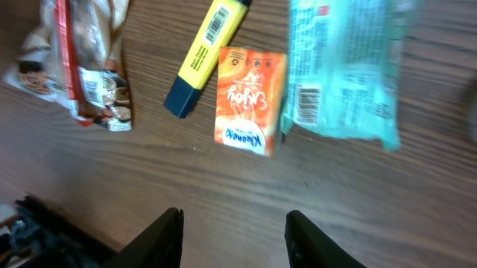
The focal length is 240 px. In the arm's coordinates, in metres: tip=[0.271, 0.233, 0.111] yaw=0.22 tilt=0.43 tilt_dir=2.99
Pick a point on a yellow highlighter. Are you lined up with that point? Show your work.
Yellow highlighter: at (227, 10)
Where the gripper would land: (292, 141)
Offset right in the image ~ -0.052 m
Offset up in the image ~ 0.098 m
Image right, in the arm's axes = (cos(yaw), sin(yaw)) = (cos(0.22), sin(0.22)) = (0.976, 0.218)
Image up, in the arm's axes = (-sin(yaw), cos(yaw)) = (-0.218, 0.976)
Move = offset right * image right + offset up * image up = -0.052 * (0.976, 0.218) + 0.098 * (-0.218, 0.976) = (-0.072, 0.084) m
Target = tip + move = (0.271, 0.233) + (-0.072, 0.084) = (0.199, 0.317) m
Distance to move = sqrt((-0.072)**2 + 0.084**2) = 0.111 m
Lined up (within 0.02 m)? 0.111 >= 0.02, so no
